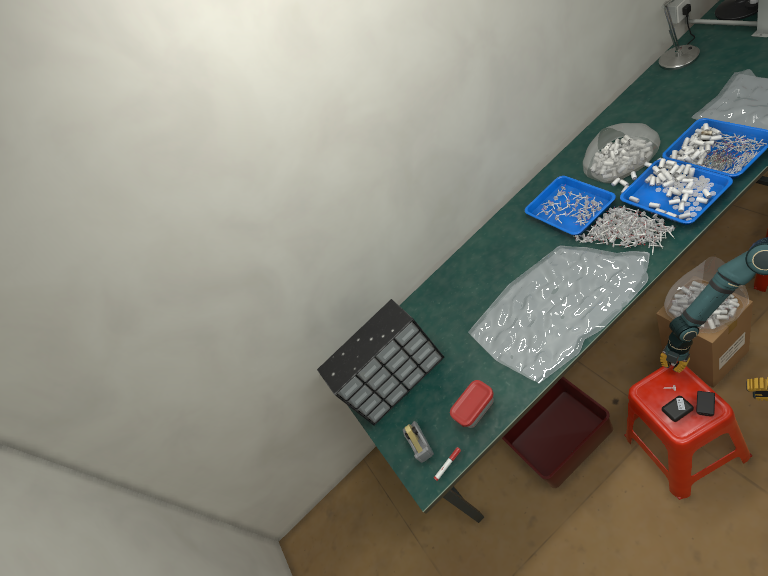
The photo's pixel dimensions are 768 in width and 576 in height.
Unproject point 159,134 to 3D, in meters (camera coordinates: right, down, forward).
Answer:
(-0.690, -0.472, 1.476)

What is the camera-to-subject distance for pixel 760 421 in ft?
6.434

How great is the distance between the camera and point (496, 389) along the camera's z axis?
69.93 inches

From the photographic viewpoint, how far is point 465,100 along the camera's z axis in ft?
6.535

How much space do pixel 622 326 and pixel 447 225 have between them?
1.074m

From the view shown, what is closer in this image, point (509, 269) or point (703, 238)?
point (509, 269)

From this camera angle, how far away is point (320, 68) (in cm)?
163.3

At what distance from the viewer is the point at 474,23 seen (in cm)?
185.2

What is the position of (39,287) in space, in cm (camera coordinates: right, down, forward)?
(-107.6, -0.2, 150.0)

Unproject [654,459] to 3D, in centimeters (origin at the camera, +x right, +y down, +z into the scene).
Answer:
(109.4, 69.3, 194.1)

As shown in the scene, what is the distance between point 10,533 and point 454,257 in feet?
6.215

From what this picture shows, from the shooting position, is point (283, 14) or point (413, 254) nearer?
point (283, 14)

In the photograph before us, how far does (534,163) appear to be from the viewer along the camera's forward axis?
2.368m

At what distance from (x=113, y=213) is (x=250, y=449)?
4.180 feet

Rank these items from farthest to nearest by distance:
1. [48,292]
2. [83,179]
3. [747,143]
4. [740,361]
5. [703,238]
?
1. [703,238]
2. [740,361]
3. [747,143]
4. [48,292]
5. [83,179]

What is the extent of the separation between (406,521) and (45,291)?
1892mm

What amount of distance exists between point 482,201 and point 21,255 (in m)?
1.812

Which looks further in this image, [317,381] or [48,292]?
[317,381]

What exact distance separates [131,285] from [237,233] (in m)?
0.395

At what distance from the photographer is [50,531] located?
155.5 cm

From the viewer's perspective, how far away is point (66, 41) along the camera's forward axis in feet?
4.156

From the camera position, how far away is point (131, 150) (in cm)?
145.8

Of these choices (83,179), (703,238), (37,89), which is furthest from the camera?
(703,238)
